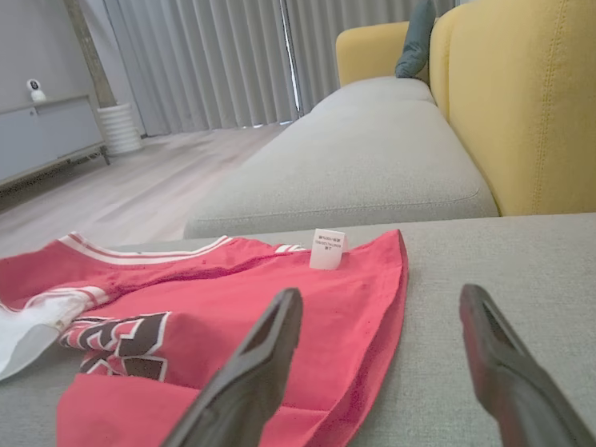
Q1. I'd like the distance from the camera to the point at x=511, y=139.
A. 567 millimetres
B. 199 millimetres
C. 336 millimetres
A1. A. 567 millimetres

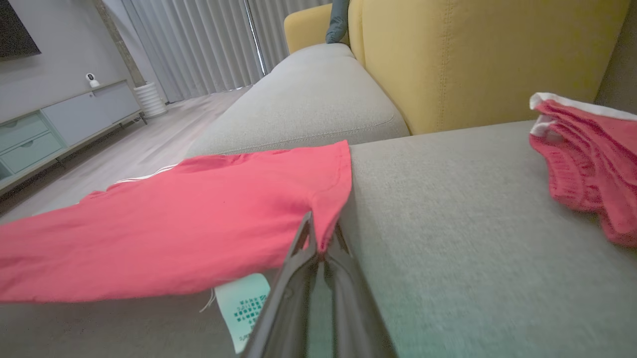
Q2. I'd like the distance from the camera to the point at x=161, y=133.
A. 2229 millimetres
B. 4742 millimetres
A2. A. 2229 millimetres

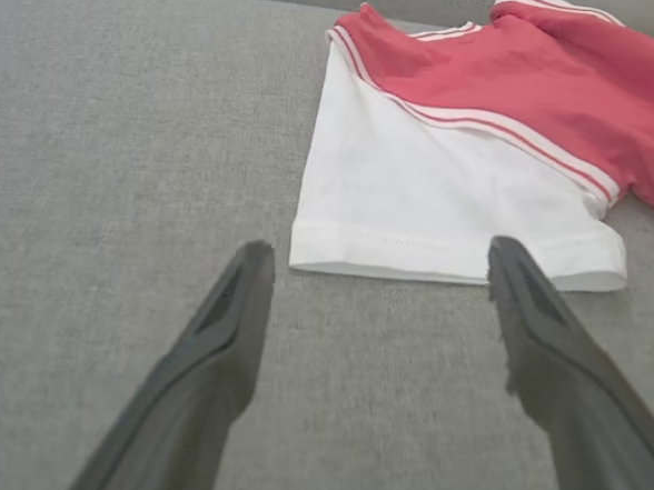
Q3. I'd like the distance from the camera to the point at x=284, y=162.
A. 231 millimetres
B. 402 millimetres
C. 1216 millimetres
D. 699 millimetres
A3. A. 231 millimetres

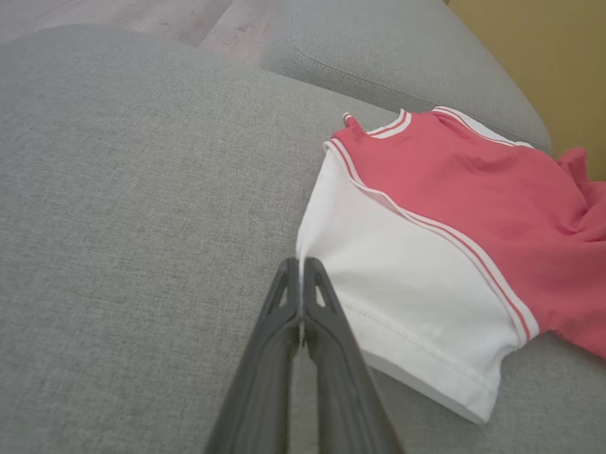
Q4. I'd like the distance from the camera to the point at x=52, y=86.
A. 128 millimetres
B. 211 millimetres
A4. B. 211 millimetres

